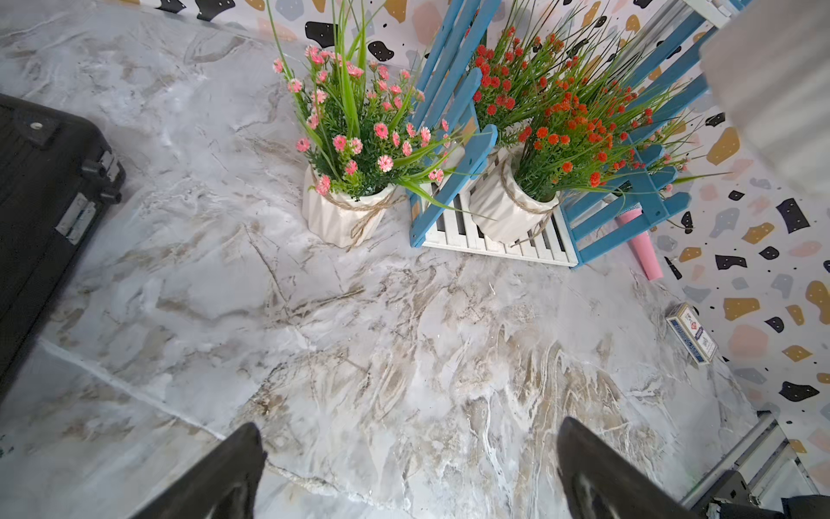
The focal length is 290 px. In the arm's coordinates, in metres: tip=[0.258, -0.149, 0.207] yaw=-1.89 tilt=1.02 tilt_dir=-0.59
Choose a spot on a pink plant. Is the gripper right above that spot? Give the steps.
Pink plant: at (384, 161)
Going straight down, the gripper lands at: (321, 435)
Gap right in the image: about -0.002 m
Gap up in the image: about 0.154 m
Image right, in the arm's axes = (cos(yaw), sin(yaw)) = (cos(-1.89), sin(-1.89)) = (-0.314, -0.949)
Image up, in the arm's axes = (-sin(yaw), cos(yaw)) = (0.949, -0.314)
Move = gap right * image right + gap up * image up = -0.002 * (-0.314, -0.949) + 0.154 * (0.949, -0.314) = (0.147, -0.046) m
New position = tip + move = (0.258, -0.149) + (0.147, -0.046) = (0.405, -0.195) m
Distance to move = sqrt(0.147^2 + (-0.046)^2) = 0.154 m
Lined up (within 0.02 m)? 0.154 >= 0.02, so no
